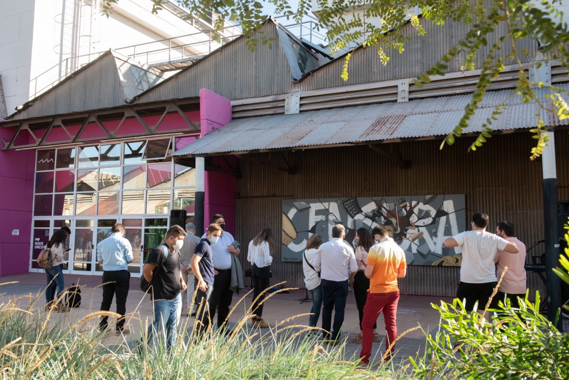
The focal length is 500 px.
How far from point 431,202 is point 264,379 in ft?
34.1

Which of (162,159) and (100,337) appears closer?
(100,337)

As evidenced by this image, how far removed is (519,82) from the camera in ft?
8.71

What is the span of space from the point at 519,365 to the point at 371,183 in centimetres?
1138

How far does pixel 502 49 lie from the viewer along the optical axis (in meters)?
12.3

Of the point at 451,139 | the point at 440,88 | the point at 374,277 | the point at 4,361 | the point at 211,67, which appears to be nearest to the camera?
the point at 451,139

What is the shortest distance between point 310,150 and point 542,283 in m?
6.91

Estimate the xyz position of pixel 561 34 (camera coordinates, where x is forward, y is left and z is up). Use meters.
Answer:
(2.15, -1.19, 0.67)

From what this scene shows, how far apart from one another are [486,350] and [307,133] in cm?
951

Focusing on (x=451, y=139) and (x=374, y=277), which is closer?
(x=451, y=139)

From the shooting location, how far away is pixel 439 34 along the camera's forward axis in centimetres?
1288

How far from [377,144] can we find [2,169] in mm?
13684

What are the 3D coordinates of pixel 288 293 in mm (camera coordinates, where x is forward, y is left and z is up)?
(13680, -99, -2825)

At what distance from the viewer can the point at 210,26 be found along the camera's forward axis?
28.7m

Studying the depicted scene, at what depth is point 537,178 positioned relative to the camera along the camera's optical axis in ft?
39.1

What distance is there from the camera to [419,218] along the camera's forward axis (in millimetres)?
13000

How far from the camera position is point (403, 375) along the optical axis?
3812mm

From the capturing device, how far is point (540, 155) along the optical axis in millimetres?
11227

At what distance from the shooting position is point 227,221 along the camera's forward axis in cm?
1515

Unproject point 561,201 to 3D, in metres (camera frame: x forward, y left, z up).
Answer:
(10.15, -5.62, -0.23)

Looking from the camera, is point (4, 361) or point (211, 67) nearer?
point (4, 361)

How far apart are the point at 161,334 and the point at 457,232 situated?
883 centimetres

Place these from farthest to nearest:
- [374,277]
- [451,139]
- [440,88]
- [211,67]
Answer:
[211,67] → [440,88] → [374,277] → [451,139]
